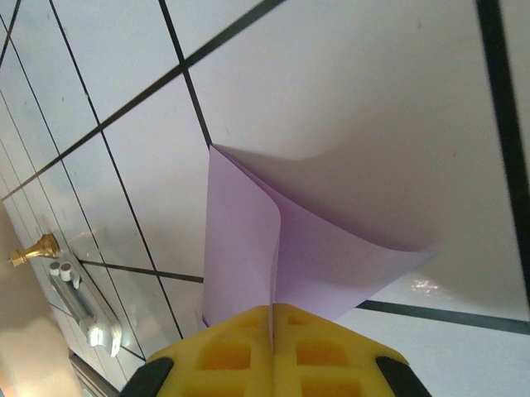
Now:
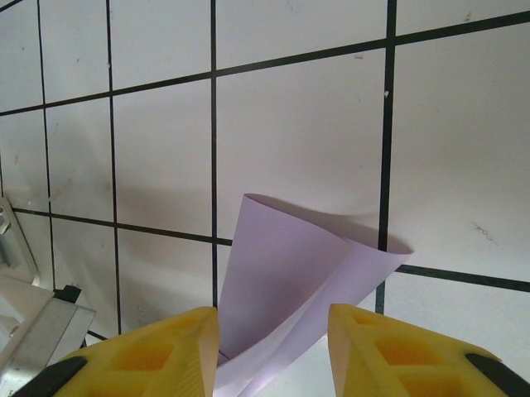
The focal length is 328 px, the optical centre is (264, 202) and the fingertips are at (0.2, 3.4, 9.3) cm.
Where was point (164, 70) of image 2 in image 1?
[135, 85]
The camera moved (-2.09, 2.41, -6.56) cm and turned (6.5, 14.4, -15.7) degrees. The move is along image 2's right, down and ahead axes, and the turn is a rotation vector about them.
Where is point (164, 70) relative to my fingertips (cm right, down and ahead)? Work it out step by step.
Same point in image 1: (135, 85)
Lens distortion: small
Corrected for the turn = (135, 85) rotated by (-6.5, -14.4, 15.7) degrees = (73, 69)
Shift in x = 73 - 164 = -91 px
Pixels from centre = 73 - 264 = -191 px
Depth = (focal length * move right - pixels from centre * move ahead) / shift = (328 * (-2.09) - (-191) * (-6.56)) / (-91) = (-685.52 - 1252.96) / (-91) = -1938.48 / (-91) = 21.3 cm
Right of the camera = (x - centre x) * depth / focal length = (164 - 264) * 21.3 / 328 = -6.5 cm
Down from the camera = (y - centre y) * depth / focal length = (70 - 202) * 21.3 / 328 = -8.6 cm
Offset = (right, down, depth) - fingertips = (-6.5, -8.6, 21.3) - (0.2, 3.4, 9.3) = (-6.7, -12.0, 12.0) cm
Between the fingers? no
